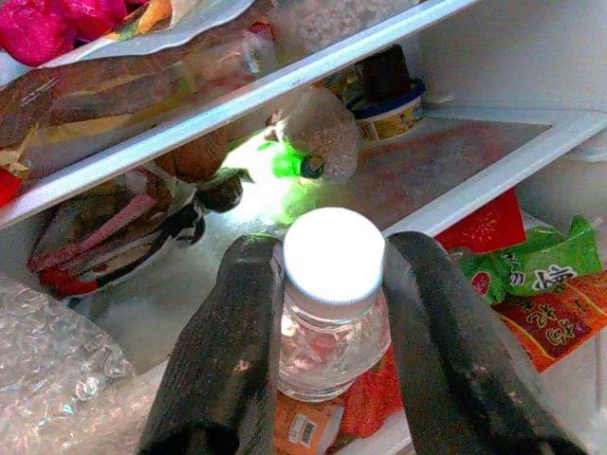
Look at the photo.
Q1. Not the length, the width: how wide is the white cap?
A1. 2.4 cm

